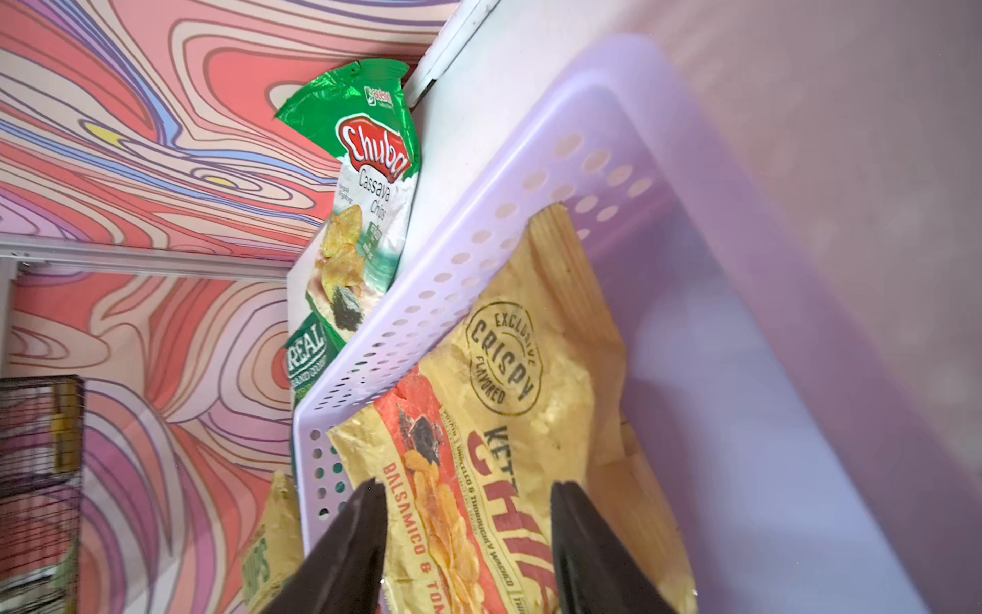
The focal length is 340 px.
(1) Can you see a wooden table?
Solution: No
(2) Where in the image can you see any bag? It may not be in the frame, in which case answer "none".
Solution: (509, 382)
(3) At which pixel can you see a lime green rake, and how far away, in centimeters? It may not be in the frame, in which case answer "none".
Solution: none
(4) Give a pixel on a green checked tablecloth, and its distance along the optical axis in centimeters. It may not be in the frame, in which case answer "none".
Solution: none
